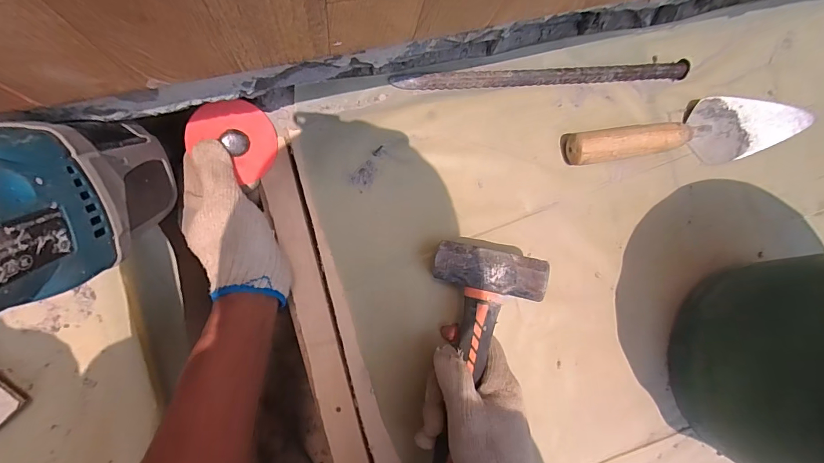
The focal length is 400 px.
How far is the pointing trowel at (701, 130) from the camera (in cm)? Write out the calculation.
Opposite edges: (561, 136), (798, 133)
Actual span ~ 25.4 cm
Span in pixels = sqrt((798 - 561)**2 + (136 - 133)**2) = 237 px
Distance from the camera = focal length * actual span / span in pixels = 400 * 25.4 / 237 = 42.9 cm
